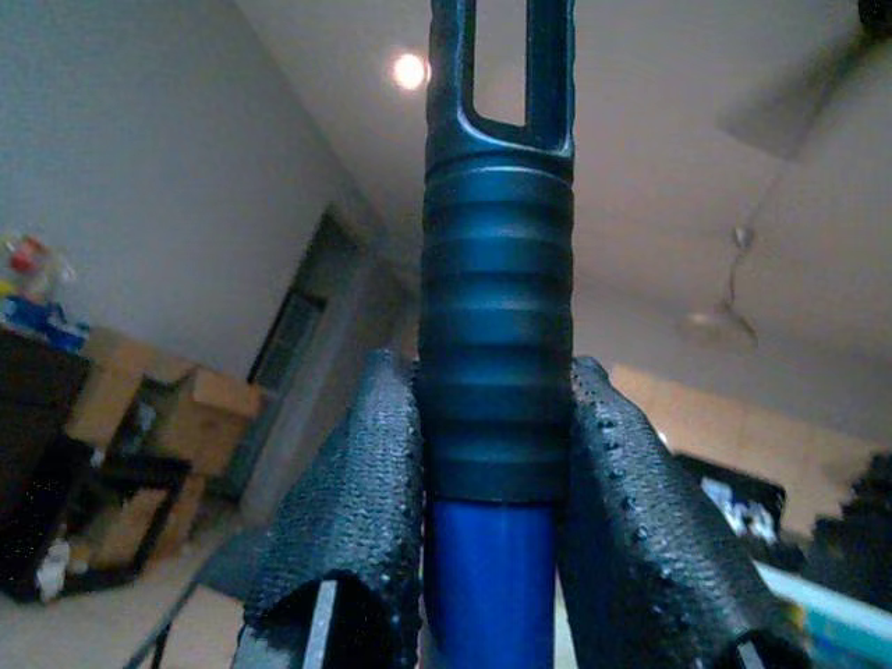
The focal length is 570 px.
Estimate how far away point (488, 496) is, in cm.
7.6
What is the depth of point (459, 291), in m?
0.081
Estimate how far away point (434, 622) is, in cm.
8.0
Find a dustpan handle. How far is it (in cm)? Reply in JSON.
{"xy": [496, 377], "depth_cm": 7.8}
